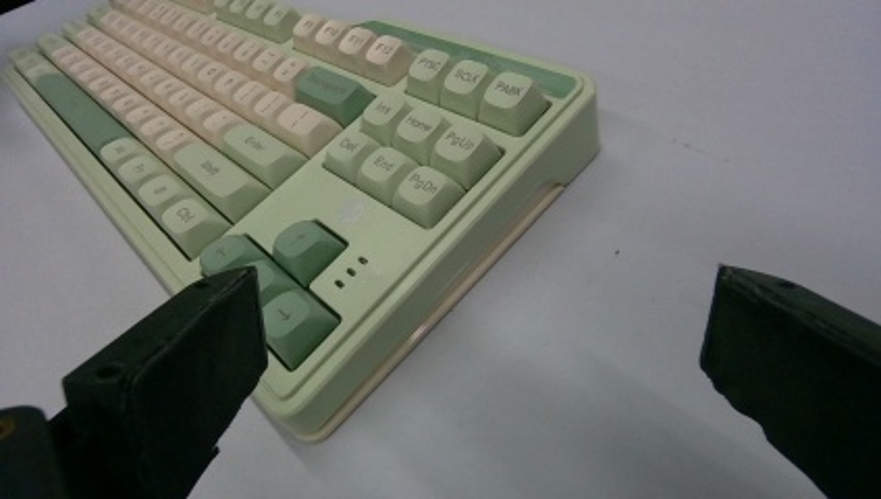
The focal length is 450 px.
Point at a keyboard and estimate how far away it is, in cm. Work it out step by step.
Pixel: (258, 134)
Edges: (145, 263), (430, 31)
Size in pixels = √((430 - 145)² + (263 - 31)²) = 367 px
True size ≈ 15.0 cm
Depth = focal length × true size / size in pixels = 450 × 15.0 / 367 = 18.4 cm
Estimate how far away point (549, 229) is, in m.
0.164
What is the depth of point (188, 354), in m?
0.067
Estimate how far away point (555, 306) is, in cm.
14.5
